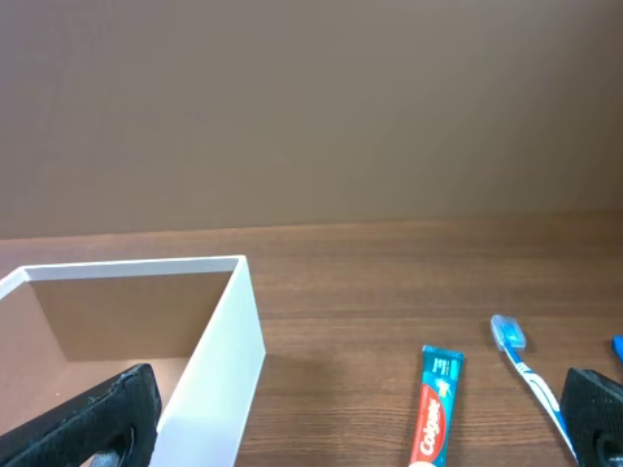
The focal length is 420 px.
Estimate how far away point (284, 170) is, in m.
0.596
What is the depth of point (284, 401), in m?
0.329
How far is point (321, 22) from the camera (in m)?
0.509
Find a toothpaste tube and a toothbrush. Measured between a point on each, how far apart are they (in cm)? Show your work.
Toothpaste tube: at (443, 361), depth ~ 34.7 cm
Toothbrush: at (509, 336), depth ~ 37.2 cm
Offset in the image plane ~ 6.4 cm
Depth offset = 37.2 - 34.7 = 2.5 cm
Straight-line distance = sqrt(offset in the image plane**2 + depth offset**2) = sqrt(6.4**2 + 2.5**2) = 6.9 cm
